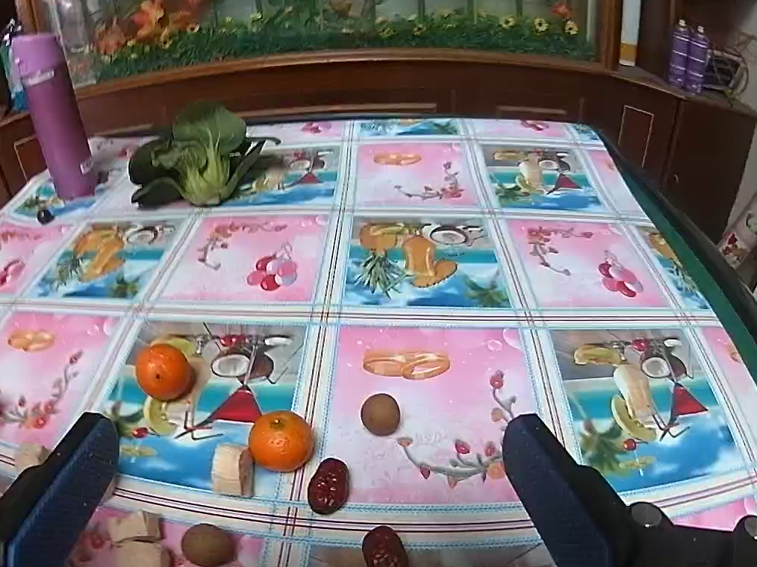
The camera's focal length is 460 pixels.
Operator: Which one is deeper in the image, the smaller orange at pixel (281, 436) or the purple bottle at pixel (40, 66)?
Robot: The purple bottle, by depth.
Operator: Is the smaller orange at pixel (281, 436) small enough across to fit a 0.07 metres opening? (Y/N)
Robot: Y
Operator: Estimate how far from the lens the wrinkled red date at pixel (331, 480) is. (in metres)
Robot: Its depth is about 0.206 metres.
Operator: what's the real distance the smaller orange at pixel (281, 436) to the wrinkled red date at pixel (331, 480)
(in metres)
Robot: I'd say 0.033 metres.
